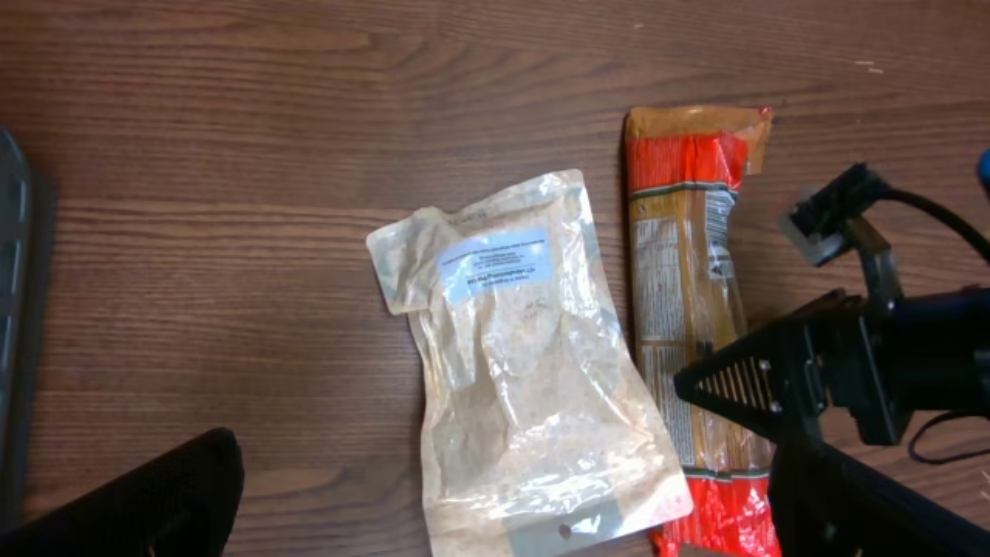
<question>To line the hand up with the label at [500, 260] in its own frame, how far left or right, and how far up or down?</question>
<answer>Right 2 millimetres and down 52 millimetres.</answer>
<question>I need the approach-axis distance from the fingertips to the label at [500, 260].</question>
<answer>210 millimetres.</answer>
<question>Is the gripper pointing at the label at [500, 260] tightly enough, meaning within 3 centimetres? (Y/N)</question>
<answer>N.</answer>
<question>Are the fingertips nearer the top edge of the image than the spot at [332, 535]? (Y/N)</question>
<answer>Y.</answer>
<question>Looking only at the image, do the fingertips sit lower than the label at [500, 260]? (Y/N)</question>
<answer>Y.</answer>
